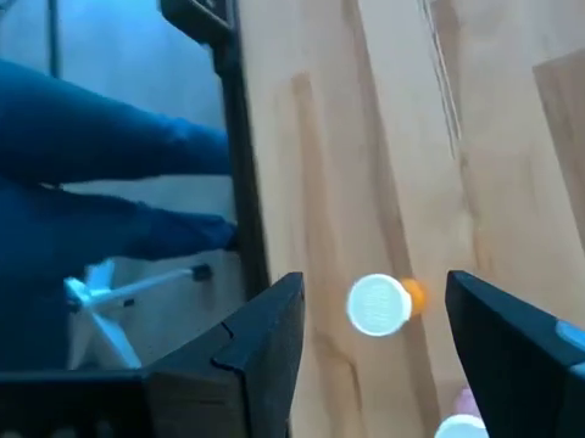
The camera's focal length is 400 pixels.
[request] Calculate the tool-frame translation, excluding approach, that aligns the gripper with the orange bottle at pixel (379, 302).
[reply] 0.2 inches right, then 1.5 inches down.
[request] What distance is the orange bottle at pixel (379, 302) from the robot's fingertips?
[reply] 2.5 inches.
